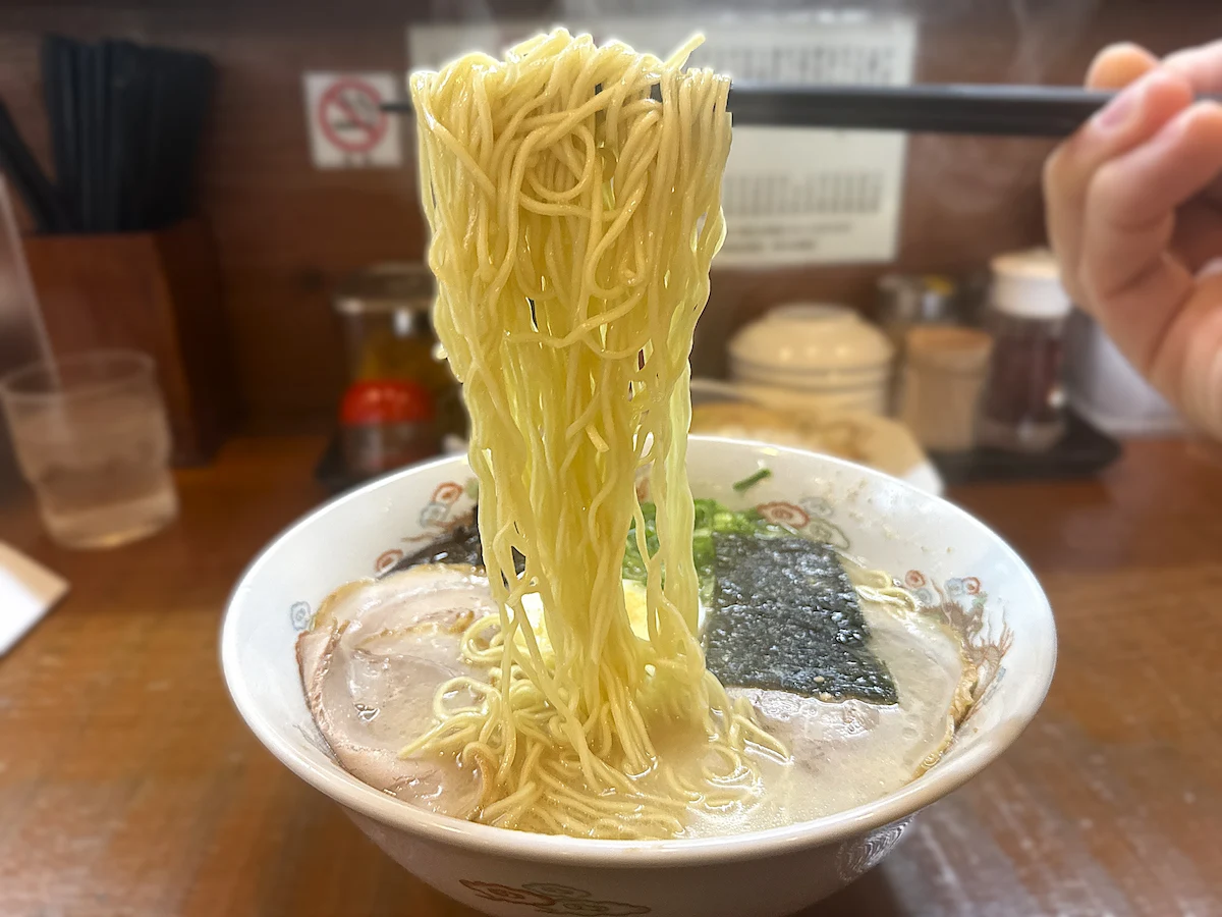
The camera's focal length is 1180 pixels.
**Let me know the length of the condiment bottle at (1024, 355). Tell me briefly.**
The maximum extent of the condiment bottle at (1024, 355) is roughly 108 mm.

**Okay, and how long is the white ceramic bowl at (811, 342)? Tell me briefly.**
Judging from the image, the white ceramic bowl at (811, 342) is about 87 mm long.

